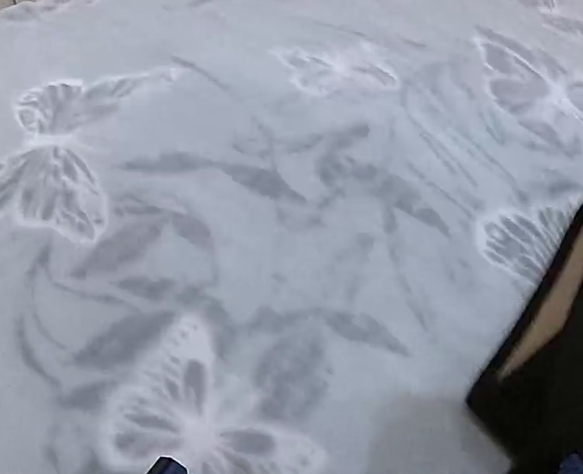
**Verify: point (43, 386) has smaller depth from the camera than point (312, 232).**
yes

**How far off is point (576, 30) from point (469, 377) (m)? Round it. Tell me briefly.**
The distance separating point (469, 377) and point (576, 30) is roughly 0.42 meters.

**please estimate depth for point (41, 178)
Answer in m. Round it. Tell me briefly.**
Along the camera's viewing axis, point (41, 178) is 0.21 meters out.

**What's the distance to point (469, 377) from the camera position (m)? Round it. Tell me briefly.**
The camera is separated from point (469, 377) by 0.16 meters.

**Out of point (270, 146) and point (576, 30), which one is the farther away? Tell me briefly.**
Of point (270, 146) and point (576, 30), the camera is farther from point (576, 30).

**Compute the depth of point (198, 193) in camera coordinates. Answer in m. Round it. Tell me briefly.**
Point (198, 193) sits 0.20 meters from the camera.

